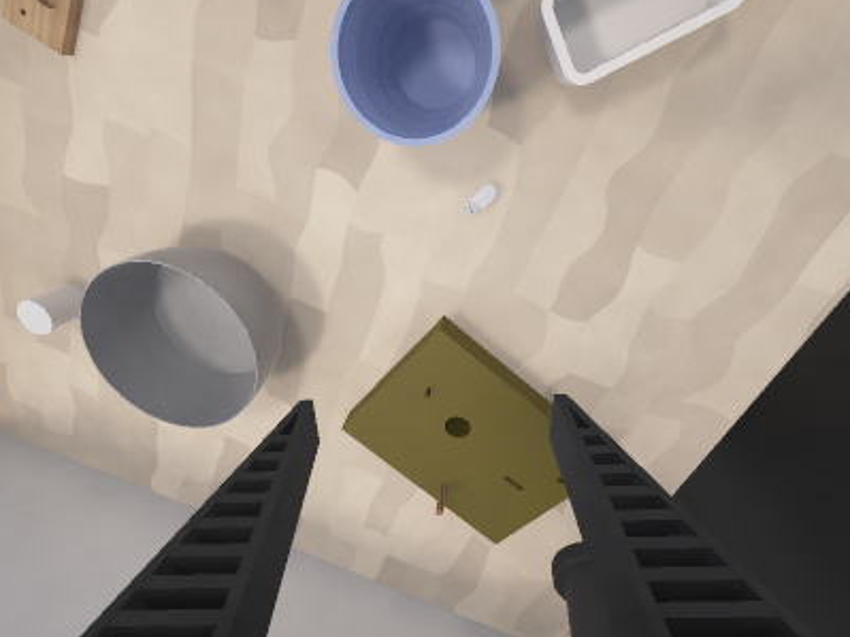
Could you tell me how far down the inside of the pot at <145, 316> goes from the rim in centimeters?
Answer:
7 centimetres
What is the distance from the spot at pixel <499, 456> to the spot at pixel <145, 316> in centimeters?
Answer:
38 centimetres
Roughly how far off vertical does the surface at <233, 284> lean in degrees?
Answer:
4 degrees
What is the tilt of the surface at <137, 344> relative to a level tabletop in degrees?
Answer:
79 degrees
